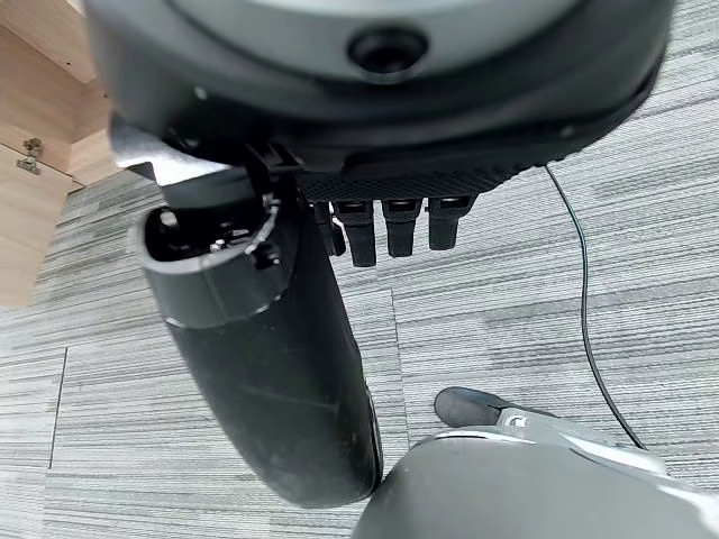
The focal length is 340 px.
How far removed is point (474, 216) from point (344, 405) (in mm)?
592

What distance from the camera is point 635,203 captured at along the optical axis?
0.539 meters

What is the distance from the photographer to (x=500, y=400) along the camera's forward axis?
53.3cm

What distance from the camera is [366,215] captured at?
0.407 ft

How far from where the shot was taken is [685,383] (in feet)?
1.542

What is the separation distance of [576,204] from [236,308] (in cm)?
64.9

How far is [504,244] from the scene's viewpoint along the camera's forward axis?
1.933 ft

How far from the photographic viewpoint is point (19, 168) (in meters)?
0.884

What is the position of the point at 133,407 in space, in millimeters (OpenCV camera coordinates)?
(-525, 291, 792)

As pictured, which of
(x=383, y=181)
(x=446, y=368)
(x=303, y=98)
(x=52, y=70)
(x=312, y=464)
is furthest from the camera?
(x=52, y=70)

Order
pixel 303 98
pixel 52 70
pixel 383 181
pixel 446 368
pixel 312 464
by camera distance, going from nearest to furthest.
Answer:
pixel 303 98 < pixel 383 181 < pixel 312 464 < pixel 446 368 < pixel 52 70

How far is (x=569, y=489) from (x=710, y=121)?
729mm

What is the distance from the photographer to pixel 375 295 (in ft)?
2.126

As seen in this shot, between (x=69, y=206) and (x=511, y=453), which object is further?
(x=69, y=206)

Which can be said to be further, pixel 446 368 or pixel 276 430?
pixel 446 368

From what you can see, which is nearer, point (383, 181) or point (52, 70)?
point (383, 181)

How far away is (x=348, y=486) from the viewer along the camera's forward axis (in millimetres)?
100

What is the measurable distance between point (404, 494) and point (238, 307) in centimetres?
7.7

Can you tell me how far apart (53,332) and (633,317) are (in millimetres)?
1387

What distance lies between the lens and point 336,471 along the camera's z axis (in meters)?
0.094

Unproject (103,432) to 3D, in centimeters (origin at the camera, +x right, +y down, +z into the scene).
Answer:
(-60.8, 36.1, 81.1)

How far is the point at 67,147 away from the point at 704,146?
1.472m

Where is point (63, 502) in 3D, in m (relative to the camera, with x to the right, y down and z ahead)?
(-0.717, 0.536, 0.815)
